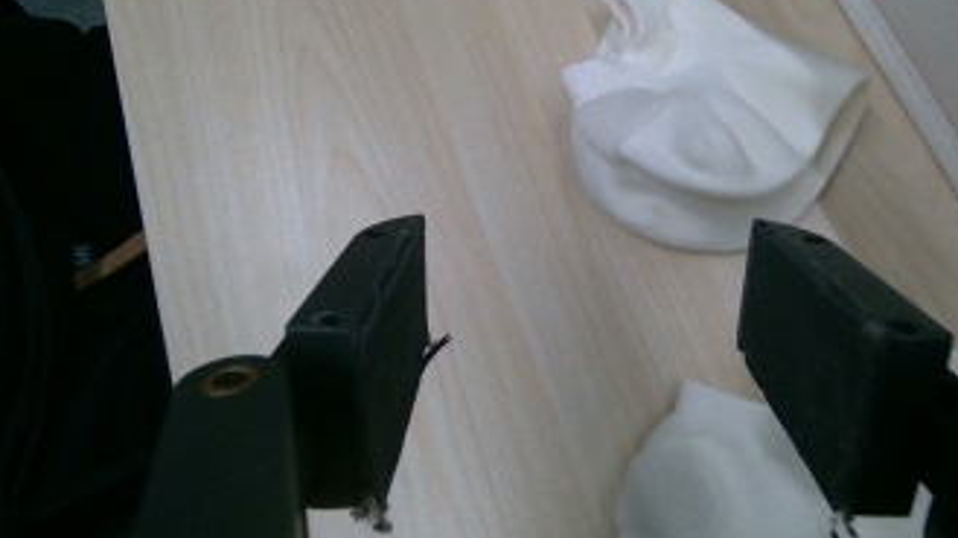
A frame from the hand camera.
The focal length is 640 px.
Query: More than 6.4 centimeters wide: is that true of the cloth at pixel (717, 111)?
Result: yes
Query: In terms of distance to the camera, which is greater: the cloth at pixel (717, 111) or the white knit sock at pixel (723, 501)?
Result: the cloth
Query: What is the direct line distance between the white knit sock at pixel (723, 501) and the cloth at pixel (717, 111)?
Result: approx. 10.8 centimeters
